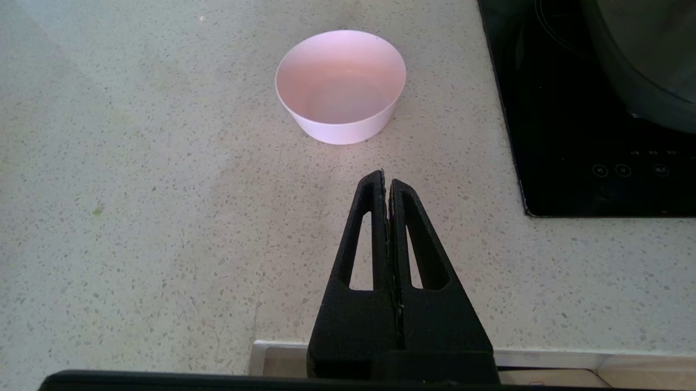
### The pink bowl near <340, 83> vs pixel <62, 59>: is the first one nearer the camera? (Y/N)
Y

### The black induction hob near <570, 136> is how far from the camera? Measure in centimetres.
around 32.5 cm

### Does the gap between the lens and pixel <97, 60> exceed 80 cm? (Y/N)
N

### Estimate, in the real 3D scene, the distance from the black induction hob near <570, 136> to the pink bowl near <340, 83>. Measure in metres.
around 0.227 m

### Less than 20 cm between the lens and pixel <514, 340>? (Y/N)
N

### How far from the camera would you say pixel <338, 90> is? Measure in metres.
around 0.365 m

